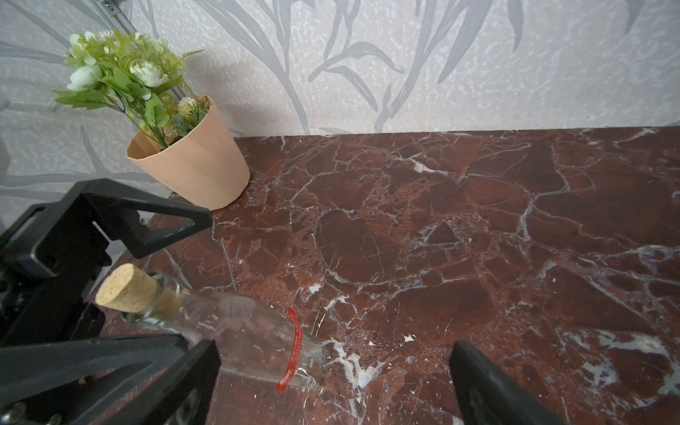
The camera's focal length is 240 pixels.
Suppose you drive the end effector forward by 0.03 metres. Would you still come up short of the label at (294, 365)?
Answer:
Yes
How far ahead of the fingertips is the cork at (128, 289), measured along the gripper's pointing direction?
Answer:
3 centimetres forward.
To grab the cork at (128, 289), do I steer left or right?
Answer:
Left!
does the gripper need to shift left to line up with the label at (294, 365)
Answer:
Yes
